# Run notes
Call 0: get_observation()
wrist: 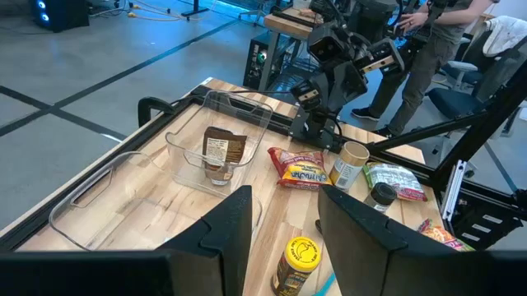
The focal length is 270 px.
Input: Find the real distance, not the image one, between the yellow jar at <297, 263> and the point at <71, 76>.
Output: Approximately 2.89 m.
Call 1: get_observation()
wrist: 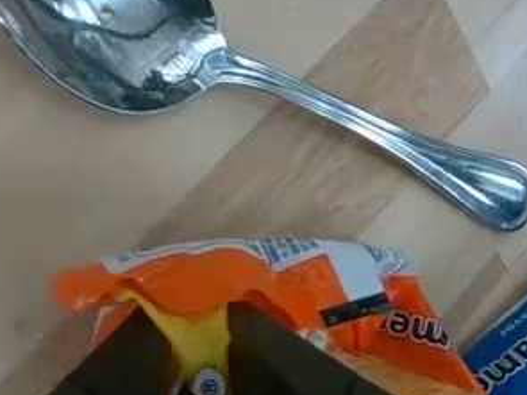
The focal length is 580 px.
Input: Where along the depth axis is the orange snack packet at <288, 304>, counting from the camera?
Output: About 0.11 m.
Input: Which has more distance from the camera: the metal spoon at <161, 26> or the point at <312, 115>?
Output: The farther one is the point at <312, 115>.
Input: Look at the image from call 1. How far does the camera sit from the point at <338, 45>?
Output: Approximately 0.16 m.
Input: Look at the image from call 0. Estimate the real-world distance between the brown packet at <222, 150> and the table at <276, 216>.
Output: I'd say 0.17 m.
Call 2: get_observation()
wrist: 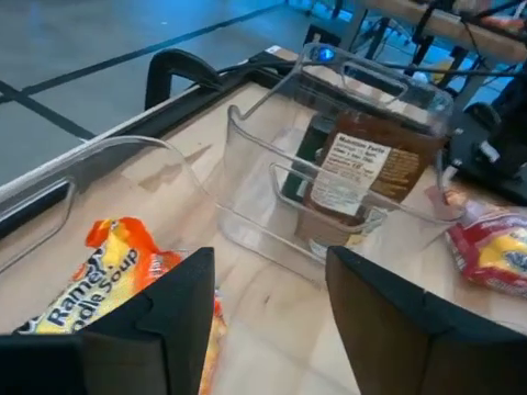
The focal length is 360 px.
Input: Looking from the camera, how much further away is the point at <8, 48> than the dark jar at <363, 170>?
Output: I'd say 1.94 m.
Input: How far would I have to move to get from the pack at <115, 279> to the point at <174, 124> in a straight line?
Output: I get 0.26 m.
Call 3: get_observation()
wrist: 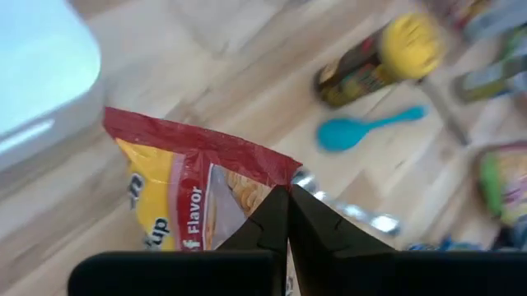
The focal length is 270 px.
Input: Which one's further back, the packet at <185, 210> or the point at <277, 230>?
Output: The packet at <185, 210> is the more distant one.
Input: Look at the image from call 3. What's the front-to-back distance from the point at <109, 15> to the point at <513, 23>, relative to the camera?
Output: Close to 0.15 m.
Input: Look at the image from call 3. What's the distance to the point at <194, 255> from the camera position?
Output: I'd say 0.04 m.
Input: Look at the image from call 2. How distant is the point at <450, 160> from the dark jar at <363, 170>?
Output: It's about 0.27 m.
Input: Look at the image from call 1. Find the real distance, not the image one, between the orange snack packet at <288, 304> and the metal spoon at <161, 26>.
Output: I get 0.06 m.
